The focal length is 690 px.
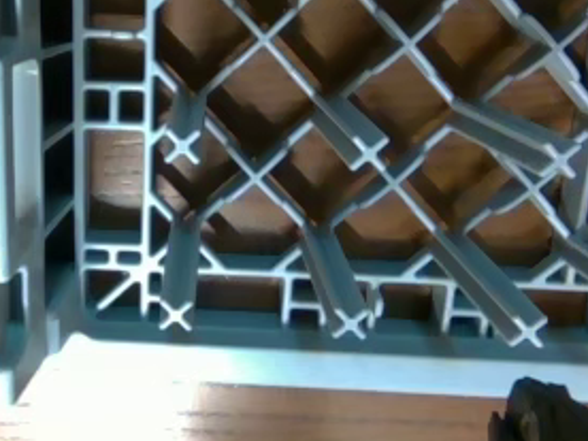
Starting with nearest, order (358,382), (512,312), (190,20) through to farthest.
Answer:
(512,312) < (190,20) < (358,382)

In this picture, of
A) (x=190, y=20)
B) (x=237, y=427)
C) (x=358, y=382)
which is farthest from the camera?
(x=237, y=427)

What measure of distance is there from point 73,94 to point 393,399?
20.2cm

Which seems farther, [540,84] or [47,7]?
[540,84]

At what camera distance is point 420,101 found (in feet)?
0.951

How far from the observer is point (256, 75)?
281mm

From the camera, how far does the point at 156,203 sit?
279 millimetres

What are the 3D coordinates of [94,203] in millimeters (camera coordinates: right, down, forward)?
(-86, -7, 289)

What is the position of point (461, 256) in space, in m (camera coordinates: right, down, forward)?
(0.061, 0.013, 0.276)

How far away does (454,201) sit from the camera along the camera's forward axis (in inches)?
12.19

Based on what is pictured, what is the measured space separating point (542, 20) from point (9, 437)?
301 mm

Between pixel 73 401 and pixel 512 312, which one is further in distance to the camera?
pixel 73 401

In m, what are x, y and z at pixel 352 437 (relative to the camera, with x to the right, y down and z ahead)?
(0.026, 0.103, 0.344)

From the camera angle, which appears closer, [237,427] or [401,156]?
[401,156]

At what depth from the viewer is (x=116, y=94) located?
0.264 metres

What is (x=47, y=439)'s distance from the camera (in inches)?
12.91

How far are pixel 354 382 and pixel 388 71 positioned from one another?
0.419 ft

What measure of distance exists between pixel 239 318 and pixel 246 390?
4.6cm

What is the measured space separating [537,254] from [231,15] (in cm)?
16.4

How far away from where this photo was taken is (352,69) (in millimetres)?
285

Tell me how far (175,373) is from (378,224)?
0.106 meters

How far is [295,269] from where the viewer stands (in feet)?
0.965

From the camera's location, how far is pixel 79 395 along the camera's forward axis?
0.323 meters
